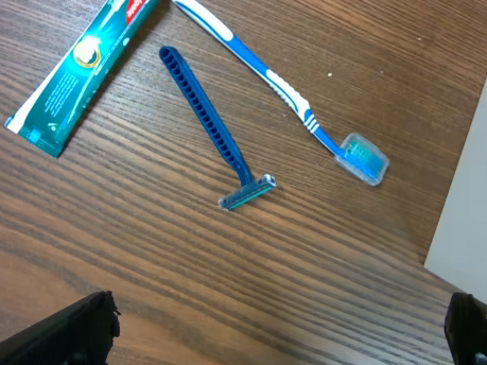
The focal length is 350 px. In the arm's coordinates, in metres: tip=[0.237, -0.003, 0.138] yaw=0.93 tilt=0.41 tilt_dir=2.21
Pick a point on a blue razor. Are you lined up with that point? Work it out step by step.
Blue razor: pixel (255, 188)
Going straight down, the gripper lands at: (255, 221)
Gap right in the picture ≈ -0.002 m
Gap up in the picture ≈ 0.025 m
Picture right, in the arm's axes = (cos(yaw), sin(yaw)) = (cos(0.93), sin(0.93)) = (0.598, 0.802)
Picture up, in the arm's axes = (-sin(yaw), cos(yaw)) = (-0.802, 0.598)
Move = gap right × picture right + gap up × picture up = -0.002 × (0.598, 0.802) + 0.025 × (-0.802, 0.598) = (-0.021, 0.013) m
Goal = tip + move = (0.237, -0.003) + (-0.021, 0.013) = (0.216, 0.010) m
Distance to move = √((-0.021)² + 0.013²) = 0.025 m
Lined up (within 0.02 m)? 0.025 ≥ 0.02, so no
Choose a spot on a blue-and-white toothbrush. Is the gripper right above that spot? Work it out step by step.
Blue-and-white toothbrush: pixel (361, 158)
Going straight down, the gripper lands at: (255, 221)
Gap right in the picture ≈ 0.070 m
Gap up in the picture ≈ 0.045 m
Picture right, in the arm's axes = (cos(yaw), sin(yaw)) = (cos(0.93), sin(0.93)) = (0.598, 0.802)
Picture up, in the arm's axes = (-sin(yaw), cos(yaw)) = (-0.802, 0.598)
Move = gap right × picture right + gap up × picture up = 0.070 × (0.598, 0.802) + 0.045 × (-0.802, 0.598) = (0.006, 0.083) m
Goal = tip + move = (0.237, -0.003) + (0.006, 0.083) = (0.243, 0.080) m
Distance to move = √(0.006² + 0.083²) = 0.083 m
Lined up (within 0.02 m)? 0.083 ≥ 0.02, so no
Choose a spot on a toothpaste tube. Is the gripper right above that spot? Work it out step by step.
Toothpaste tube: pixel (45, 118)
Going straight down, the gripper lands at: (255, 221)
Gap right in the picture ≈ -0.133 m
Gap up in the picture ≈ 0.068 m
Picture right, in the arm's axes = (cos(yaw), sin(yaw)) = (cos(0.93), sin(0.93)) = (0.598, 0.802)
Picture up, in the arm's axes = (-sin(yaw), cos(yaw)) = (-0.802, 0.598)
Move = gap right × picture right + gap up × picture up = -0.133 × (0.598, 0.802) + 0.068 × (-0.802, 0.598) = (-0.134, -0.066) m
Goal = tip + move = (0.237, -0.003) + (-0.134, -0.066) = (0.103, -0.069) m
Distance to move = √((-0.134)² + (-0.066)²) = 0.149 m
Lined up (within 0.02 m)? 0.149 ≥ 0.02, so no
